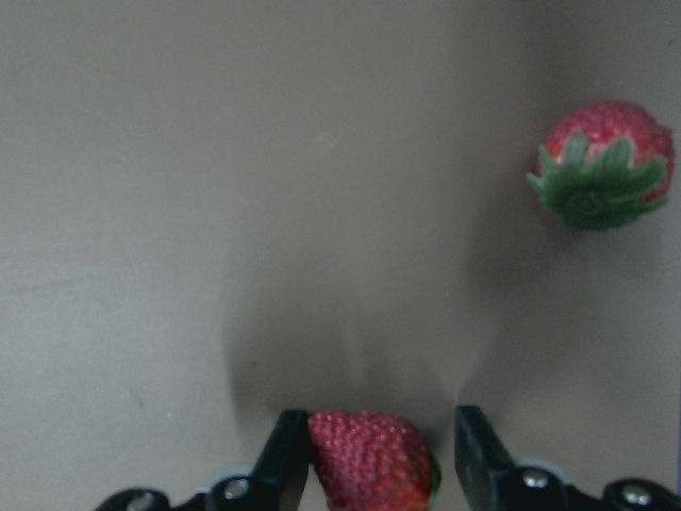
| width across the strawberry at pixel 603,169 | 3.1 centimetres |
